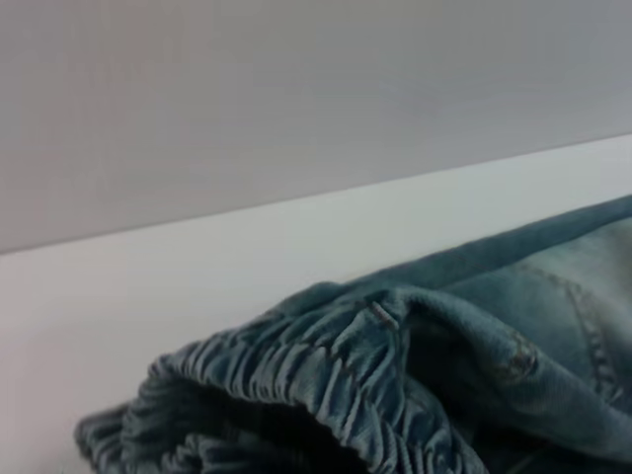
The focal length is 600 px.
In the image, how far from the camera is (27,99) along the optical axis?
31.1 centimetres

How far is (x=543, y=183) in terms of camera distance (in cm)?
45.7

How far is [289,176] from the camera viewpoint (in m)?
0.412

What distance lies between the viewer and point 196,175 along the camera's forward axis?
38.4 centimetres

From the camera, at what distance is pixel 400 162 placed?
44.0 cm

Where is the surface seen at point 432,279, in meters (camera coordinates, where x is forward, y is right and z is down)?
(0.368, 0.075, 0.024)

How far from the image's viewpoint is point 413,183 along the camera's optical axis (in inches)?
17.73

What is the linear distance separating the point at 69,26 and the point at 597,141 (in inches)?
16.05

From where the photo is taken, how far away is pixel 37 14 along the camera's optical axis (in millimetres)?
284

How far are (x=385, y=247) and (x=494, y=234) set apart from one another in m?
0.077

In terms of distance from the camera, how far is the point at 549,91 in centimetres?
44.1

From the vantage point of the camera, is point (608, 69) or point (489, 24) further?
point (608, 69)

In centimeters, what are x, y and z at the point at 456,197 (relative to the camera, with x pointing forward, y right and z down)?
(44.0, 10.8, -3.1)

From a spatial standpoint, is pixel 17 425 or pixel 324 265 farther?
pixel 324 265

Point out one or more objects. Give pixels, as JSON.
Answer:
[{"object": "waist", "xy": [325, 385]}]

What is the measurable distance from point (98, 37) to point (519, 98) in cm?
28.9

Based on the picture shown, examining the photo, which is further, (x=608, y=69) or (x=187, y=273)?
(x=608, y=69)

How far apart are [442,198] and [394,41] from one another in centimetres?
12.6
